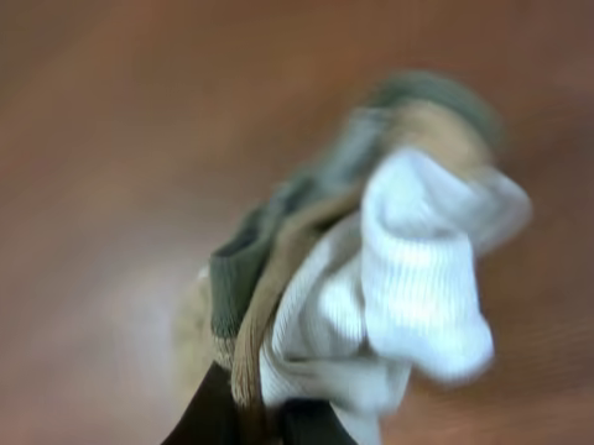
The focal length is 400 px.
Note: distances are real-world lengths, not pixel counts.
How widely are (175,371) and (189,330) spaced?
0.095 feet

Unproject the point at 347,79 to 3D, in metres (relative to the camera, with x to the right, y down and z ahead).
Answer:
(0.029, -0.085, 0.242)

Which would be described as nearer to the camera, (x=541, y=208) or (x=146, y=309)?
(x=541, y=208)

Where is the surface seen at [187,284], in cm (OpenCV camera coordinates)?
(-7.4, 4.2, 26.5)

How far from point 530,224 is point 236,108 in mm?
186

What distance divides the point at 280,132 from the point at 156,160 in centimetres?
10.3

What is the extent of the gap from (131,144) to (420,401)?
0.868 ft

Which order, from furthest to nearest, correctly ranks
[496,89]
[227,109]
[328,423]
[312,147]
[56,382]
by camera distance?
[56,382]
[227,109]
[312,147]
[496,89]
[328,423]

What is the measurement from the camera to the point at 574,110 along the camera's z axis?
0.634ft

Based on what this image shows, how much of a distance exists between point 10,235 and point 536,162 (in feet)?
1.36

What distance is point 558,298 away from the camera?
0.605 ft

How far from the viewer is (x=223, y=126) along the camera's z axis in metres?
0.27

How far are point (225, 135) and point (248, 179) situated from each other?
3.8 centimetres

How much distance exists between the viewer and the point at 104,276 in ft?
0.97

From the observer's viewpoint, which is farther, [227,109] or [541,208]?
[227,109]

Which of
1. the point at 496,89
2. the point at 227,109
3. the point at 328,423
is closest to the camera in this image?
the point at 328,423

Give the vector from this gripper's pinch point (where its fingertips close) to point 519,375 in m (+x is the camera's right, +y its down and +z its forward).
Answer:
(0.106, 0.033, 0.091)

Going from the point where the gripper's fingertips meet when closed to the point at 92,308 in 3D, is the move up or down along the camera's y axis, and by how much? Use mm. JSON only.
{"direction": "down", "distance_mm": 32}

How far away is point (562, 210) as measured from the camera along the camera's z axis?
0.620ft

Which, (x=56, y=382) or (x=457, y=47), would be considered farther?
(x=56, y=382)

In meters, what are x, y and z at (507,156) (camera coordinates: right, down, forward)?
(0.101, -0.032, 0.201)

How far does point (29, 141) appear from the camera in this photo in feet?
1.20

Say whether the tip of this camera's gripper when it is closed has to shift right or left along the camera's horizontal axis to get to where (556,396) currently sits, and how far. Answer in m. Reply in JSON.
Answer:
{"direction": "right", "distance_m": 0.118}

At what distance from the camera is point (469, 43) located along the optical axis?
21.7 centimetres

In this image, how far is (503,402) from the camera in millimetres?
186

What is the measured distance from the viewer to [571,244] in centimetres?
18.6

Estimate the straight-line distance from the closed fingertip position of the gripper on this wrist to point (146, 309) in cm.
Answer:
20.8
